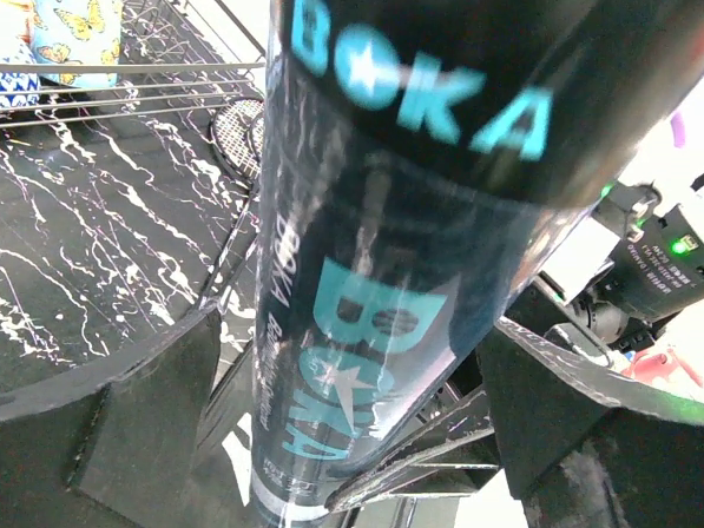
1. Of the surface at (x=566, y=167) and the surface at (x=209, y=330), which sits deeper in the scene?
the surface at (x=209, y=330)
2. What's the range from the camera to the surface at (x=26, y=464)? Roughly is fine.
0.06 meters
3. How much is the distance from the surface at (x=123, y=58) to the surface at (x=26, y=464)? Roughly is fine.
0.71 meters
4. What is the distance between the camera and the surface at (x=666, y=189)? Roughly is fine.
0.21 meters
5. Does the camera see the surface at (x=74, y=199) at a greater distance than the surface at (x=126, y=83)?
no
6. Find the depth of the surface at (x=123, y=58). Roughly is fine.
0.63 meters
